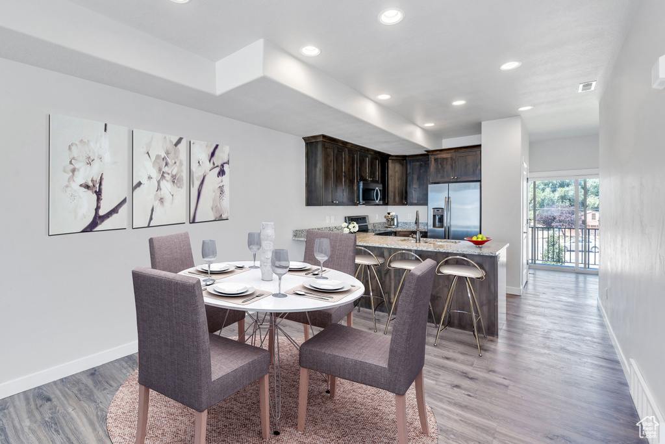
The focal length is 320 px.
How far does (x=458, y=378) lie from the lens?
2.32m

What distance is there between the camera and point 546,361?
8.49ft

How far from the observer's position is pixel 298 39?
7.86 feet

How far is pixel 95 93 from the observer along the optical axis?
2543 millimetres

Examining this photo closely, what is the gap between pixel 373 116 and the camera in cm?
381

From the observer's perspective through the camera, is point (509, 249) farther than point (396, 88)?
Yes

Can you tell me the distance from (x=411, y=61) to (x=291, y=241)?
2.74 metres

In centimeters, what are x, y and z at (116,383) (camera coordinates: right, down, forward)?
(-154, 115, 228)

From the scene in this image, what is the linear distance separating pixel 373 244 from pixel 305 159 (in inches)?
72.1

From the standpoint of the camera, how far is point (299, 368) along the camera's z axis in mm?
2561

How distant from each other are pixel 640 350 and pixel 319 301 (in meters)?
2.01

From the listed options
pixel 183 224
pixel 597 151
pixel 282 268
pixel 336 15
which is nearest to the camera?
pixel 282 268

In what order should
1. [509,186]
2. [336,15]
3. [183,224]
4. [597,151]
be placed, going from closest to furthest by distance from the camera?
[336,15] → [183,224] → [509,186] → [597,151]

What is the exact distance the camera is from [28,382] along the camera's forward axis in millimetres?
2221

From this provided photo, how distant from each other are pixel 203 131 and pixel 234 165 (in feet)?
1.60

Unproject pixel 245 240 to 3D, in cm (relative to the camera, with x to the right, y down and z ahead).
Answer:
(-104, 22, 379)

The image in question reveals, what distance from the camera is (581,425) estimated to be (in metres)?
1.82

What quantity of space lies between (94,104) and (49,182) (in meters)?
0.71

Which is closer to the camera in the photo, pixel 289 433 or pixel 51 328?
pixel 289 433

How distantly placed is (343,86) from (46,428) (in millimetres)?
3447

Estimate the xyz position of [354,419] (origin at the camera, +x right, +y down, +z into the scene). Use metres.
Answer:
(0.13, 1.17, 1.89)

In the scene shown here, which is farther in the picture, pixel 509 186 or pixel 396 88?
pixel 509 186

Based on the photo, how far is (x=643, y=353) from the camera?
1867 mm
